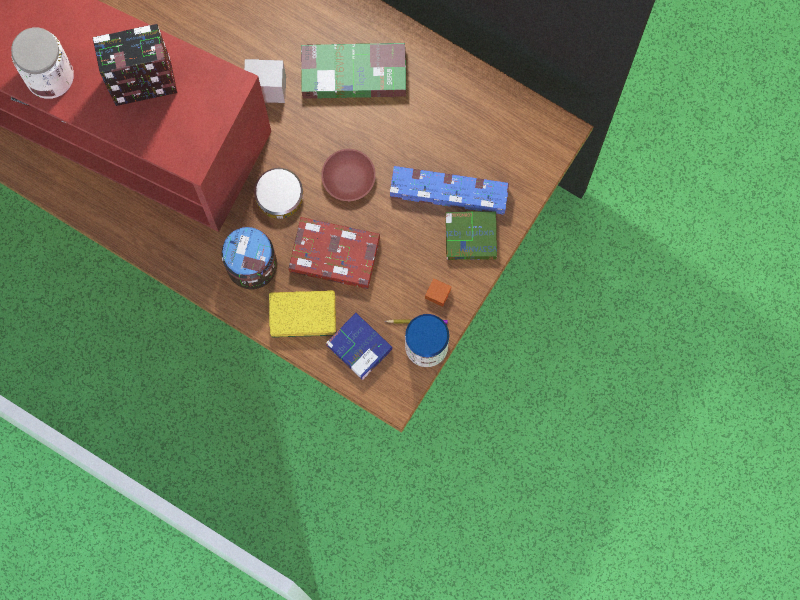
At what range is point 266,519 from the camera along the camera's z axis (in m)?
4.035

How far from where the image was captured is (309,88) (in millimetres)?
3437

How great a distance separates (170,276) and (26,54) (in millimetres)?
549

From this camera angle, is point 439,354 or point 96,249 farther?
point 96,249

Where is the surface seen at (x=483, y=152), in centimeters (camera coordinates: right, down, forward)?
(14.7, -26.0, 345.6)

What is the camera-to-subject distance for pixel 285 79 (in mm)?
3465

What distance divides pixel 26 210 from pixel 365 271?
1083mm

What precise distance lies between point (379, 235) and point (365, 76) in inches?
11.25

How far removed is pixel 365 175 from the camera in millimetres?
3443

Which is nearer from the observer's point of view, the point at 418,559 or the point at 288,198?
the point at 288,198

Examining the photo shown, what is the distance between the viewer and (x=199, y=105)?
3142mm

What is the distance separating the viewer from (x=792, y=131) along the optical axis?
4.195 m

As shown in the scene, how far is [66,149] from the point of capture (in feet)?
11.300

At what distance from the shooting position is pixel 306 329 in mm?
3363

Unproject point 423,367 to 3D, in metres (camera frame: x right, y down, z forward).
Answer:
(0.041, 0.116, 3.381)

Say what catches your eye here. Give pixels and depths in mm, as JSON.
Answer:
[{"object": "can", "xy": [426, 340], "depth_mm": 3279}, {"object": "jar", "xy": [249, 258], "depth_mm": 3301}]

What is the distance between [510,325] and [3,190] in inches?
43.89

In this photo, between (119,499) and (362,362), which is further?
(119,499)
